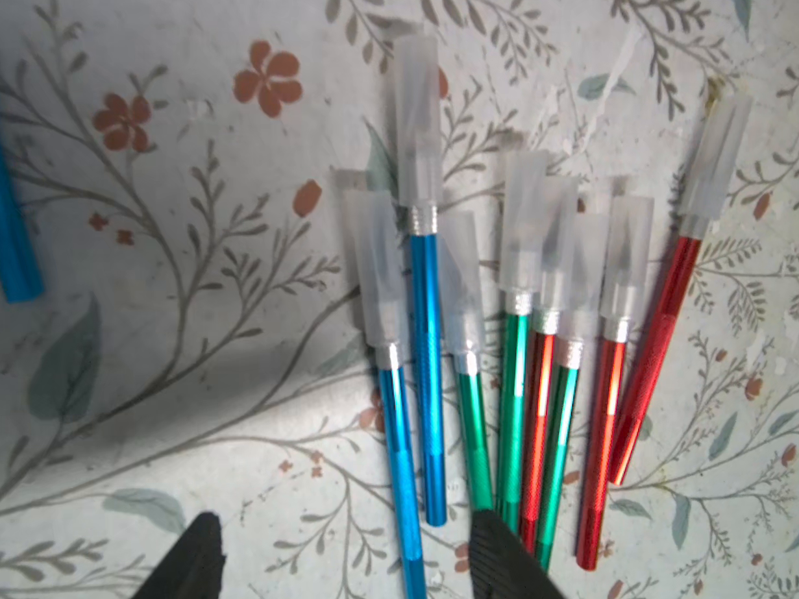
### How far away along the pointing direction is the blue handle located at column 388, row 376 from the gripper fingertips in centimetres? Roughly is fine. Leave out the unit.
4

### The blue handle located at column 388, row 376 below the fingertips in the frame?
no

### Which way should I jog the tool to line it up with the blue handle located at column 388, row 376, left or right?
right

